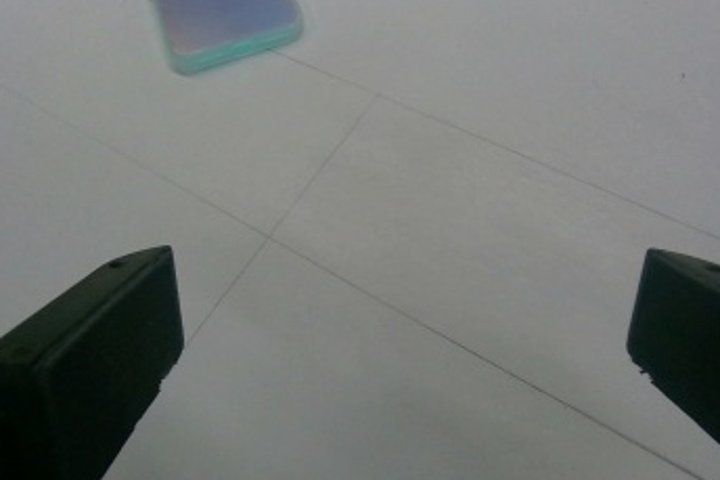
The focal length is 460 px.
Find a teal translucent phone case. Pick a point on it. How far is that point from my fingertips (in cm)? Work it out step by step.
Where the fingertips would meet: at (397, 265), depth ≈ 11.2 cm
Teal translucent phone case: at (225, 24), depth ≈ 25.1 cm
Ahead = object depth − fingertip depth = 25.1 − 11.2 = 13.9 cm
Right of the fingertips ≈ -8.4 cm
Down from the fingertips ≈ -12.5 cm
Straight-line distance = √(ahead² + right² + down²) = √(13.9² + (-8.4)² + (-12.5)²) = 20.5 cm
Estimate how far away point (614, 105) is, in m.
0.220
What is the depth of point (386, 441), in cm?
16.1
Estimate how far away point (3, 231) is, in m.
0.207
